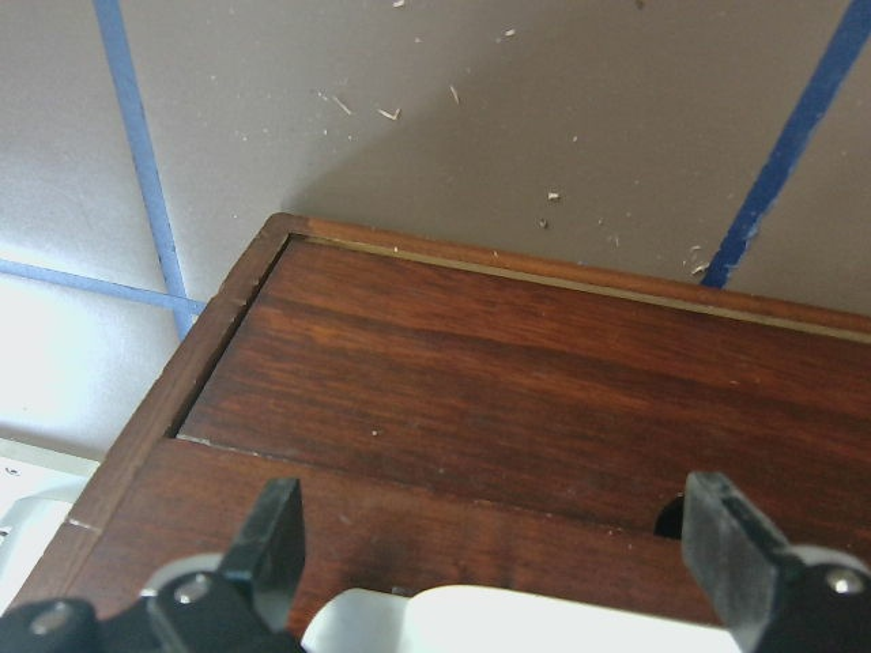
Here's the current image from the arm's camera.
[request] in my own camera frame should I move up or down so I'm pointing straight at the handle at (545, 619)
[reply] Down, as the camera sees it.
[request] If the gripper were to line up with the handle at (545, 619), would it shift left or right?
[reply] Confirmed: right.
